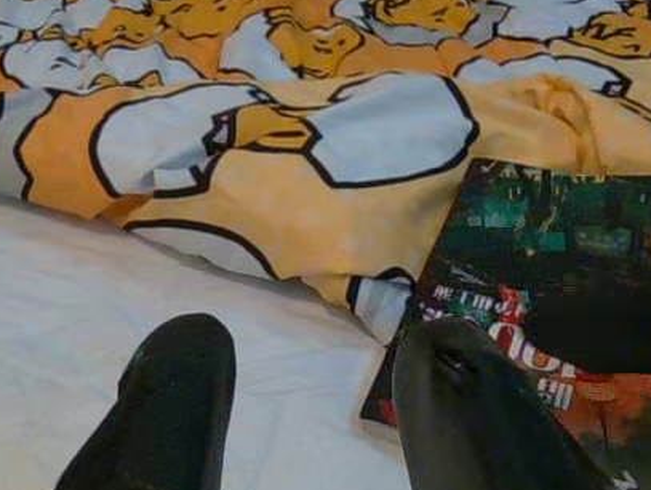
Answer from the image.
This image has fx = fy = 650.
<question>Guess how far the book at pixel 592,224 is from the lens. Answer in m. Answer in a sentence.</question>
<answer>It's about 0.377m away.</answer>
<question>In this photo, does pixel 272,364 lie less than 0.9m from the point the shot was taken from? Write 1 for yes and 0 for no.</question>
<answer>1</answer>
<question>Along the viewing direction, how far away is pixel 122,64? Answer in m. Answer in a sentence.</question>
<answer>It's about 0.606m away.</answer>
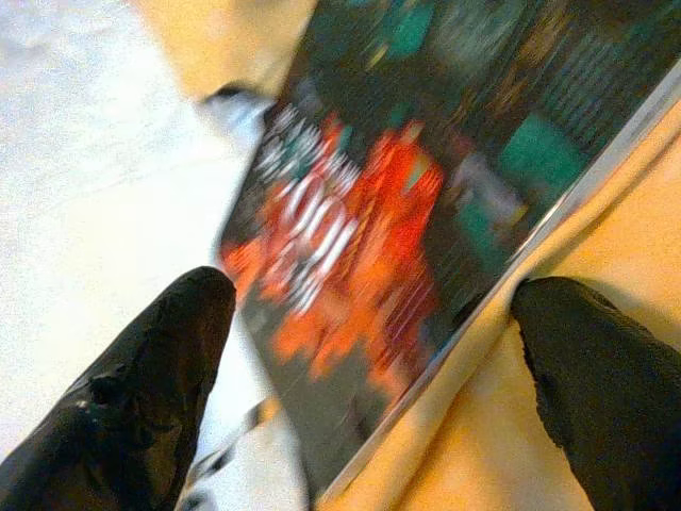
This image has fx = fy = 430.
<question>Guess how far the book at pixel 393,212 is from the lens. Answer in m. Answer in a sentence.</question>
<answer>It's about 0.125m away.</answer>
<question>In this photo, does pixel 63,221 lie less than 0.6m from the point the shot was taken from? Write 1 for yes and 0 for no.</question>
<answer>1</answer>
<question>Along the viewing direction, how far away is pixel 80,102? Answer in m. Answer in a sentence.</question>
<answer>It's about 0.398m away.</answer>
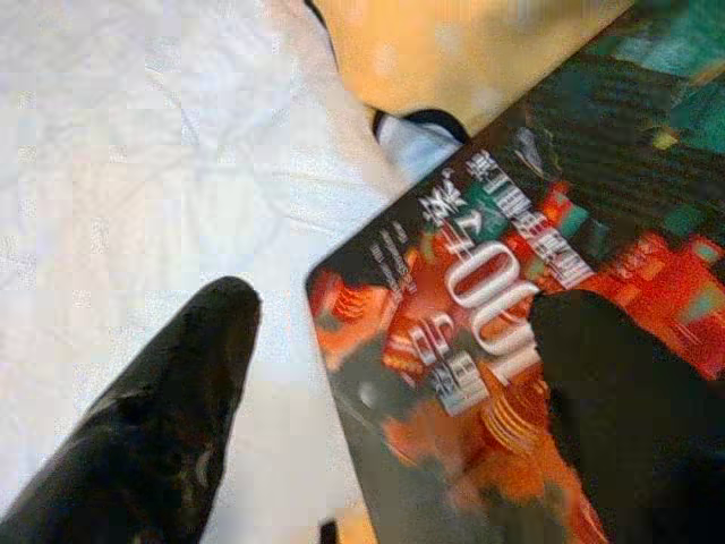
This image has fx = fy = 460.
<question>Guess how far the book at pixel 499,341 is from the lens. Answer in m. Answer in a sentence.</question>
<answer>It's about 0.137m away.</answer>
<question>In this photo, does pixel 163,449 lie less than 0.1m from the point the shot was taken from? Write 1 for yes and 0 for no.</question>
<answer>1</answer>
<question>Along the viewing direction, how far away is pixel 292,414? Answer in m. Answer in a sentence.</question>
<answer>It's about 0.187m away.</answer>
